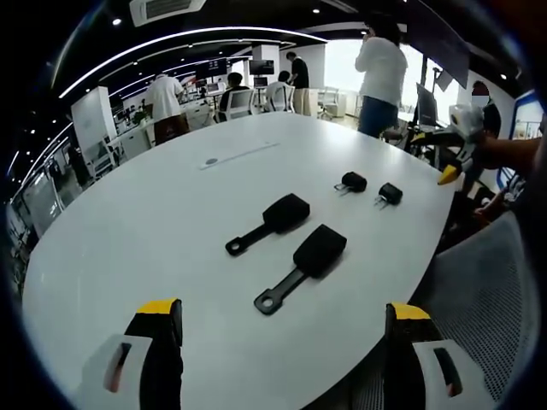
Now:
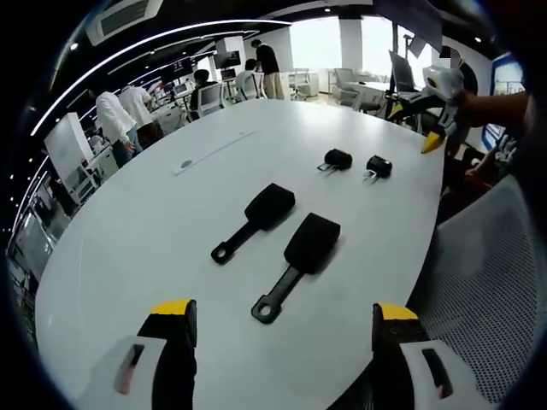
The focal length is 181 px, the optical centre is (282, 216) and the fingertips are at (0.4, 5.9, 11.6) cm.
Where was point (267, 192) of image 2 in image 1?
[286, 200]
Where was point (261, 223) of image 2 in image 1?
[276, 226]
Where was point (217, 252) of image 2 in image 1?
[231, 245]
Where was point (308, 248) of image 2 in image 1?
[315, 255]
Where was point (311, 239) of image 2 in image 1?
[319, 247]
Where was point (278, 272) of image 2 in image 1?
[284, 272]
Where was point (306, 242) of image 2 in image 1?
[314, 249]
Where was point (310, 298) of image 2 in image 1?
[312, 298]
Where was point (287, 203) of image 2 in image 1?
[302, 213]
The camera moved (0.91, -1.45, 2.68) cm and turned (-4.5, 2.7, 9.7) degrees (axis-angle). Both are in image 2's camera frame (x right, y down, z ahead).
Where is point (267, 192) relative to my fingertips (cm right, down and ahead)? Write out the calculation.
Match in image 1: (286, 200)
Lens distortion: small
With the camera's turn undone = (286, 200) rotated by (4.5, -2.7, -9.7) degrees = (274, 186)
Shift in x = 274 - 267 = 7 px, too small to triangulate
Estimated depth ≈ 28.6 cm
Right of the camera = (x - centre x) × depth / focal length = (267 - 282) × 28.6 / 181 = -2.4 cm
Down from the camera = (y - centre y) × depth / focal length = (192 - 216) × 28.6 / 181 = -3.8 cm
From the fingertips = (right, down, depth) - fingertips = (-2.4, -3.8, 28.6) - (0.4, 5.9, 11.6) = (-2.8, -9.7, 17.0) cm
Between the fingers? no
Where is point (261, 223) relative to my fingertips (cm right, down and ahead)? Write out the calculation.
Match in image 1: (276, 226)
Lens distortion: small
With the camera's turn undone = (276, 226) rotated by (4.5, -2.7, -9.7) degrees = (268, 213)
Shift in y = 213 - 223 = -10 px
Pixels from centre = 213 - 216 = -3 px
Depth = (focal length × move down - pixels from centre × move ahead) / shift = (181 × (-1.45) - (-3) × 2.68) / (-10) = (-262.45 - (-8.04)) / (-10) = -254.41 / (-10) = 25.4 cm
Right of the camera = (x - centre x) × depth / focal length = (261 - 282) × 25.4 / 181 = -2.9 cm
Down from the camera = (y - centre y) × depth / focal length = (223 - 216) × 25.4 / 181 = 1.0 cm
From the fingertips = (right, down, depth) - fingertips = (-2.9, 1.0, 25.4) - (0.4, 5.9, 11.6) = (-3.3, -4.9, 13.8) cm
Between the fingers? no
